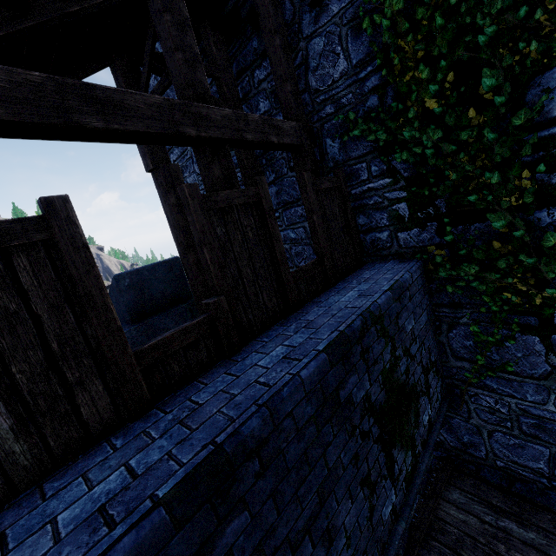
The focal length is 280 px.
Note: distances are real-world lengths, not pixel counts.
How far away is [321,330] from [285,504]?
142 centimetres

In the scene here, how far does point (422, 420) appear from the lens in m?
3.99

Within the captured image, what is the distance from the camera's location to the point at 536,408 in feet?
13.2

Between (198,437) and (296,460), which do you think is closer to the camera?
(198,437)

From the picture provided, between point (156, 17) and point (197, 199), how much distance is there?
2422 mm

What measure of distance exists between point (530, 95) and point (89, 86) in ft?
14.6

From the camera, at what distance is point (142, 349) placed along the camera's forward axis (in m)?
2.20

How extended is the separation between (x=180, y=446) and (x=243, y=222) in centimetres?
216

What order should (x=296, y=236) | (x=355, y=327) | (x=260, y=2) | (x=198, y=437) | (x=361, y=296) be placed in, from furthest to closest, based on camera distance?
(x=296, y=236) → (x=260, y=2) → (x=361, y=296) → (x=355, y=327) → (x=198, y=437)

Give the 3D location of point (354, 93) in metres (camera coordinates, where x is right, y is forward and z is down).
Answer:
(1.21, 4.41, -2.93)

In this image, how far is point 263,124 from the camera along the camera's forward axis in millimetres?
4000

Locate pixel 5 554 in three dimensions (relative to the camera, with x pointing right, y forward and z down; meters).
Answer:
(-1.30, 1.33, 1.32)

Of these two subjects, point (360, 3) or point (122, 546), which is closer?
point (122, 546)

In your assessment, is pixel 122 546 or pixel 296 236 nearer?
pixel 122 546

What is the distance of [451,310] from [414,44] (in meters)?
3.75

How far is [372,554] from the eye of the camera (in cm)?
277

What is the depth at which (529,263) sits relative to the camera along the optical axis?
3.45 metres

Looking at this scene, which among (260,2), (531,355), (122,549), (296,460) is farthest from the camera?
(260,2)

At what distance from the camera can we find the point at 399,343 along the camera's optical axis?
3.54 meters

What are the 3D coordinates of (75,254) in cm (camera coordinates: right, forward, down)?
(-139, 191, -16)

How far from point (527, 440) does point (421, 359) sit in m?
2.14

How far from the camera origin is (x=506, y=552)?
3.81 metres

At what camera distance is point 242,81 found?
5957mm
